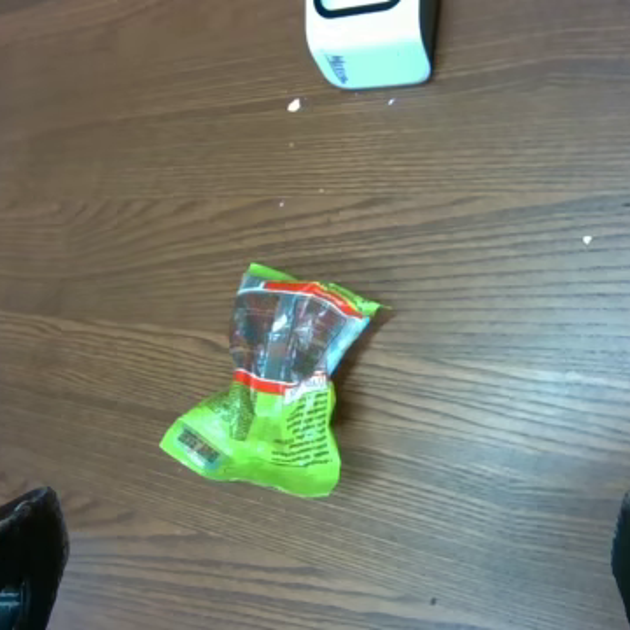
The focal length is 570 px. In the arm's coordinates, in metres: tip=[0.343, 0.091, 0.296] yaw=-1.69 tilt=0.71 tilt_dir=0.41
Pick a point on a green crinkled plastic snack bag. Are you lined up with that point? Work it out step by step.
Green crinkled plastic snack bag: pixel (254, 436)
Going straight down, the gripper lands at: (524, 441)
Offset right in the picture: about -0.179 m
Offset up in the picture: about 0.001 m
Picture right, in the arm's axes = (cos(yaw), sin(yaw)) = (cos(-1.69), sin(-1.69)) = (-0.119, -0.993)
Picture up, in the arm's axes = (-sin(yaw), cos(yaw)) = (0.993, -0.119)
Move = offset right * picture right + offset up * picture up = -0.179 * (-0.119, -0.993) + 0.001 * (0.993, -0.119) = (0.022, 0.178) m
Goal = tip + move = (0.343, 0.091) + (0.022, 0.178) = (0.365, 0.269) m
Length of the move = sqrt(0.022^2 + 0.178^2) = 0.179 m
Lined up (within 0.02 m)? 0.179 >= 0.02, so no
